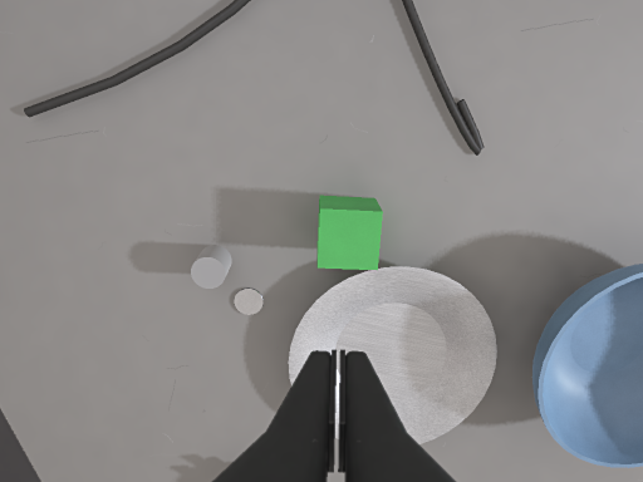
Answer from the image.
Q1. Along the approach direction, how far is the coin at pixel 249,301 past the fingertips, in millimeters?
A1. 184

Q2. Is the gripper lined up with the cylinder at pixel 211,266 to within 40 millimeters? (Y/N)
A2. N

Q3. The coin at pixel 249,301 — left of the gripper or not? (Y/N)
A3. Y

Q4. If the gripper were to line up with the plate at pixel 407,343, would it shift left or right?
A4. right

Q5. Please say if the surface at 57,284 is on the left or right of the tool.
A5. left

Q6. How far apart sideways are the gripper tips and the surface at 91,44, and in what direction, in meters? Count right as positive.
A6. -0.136

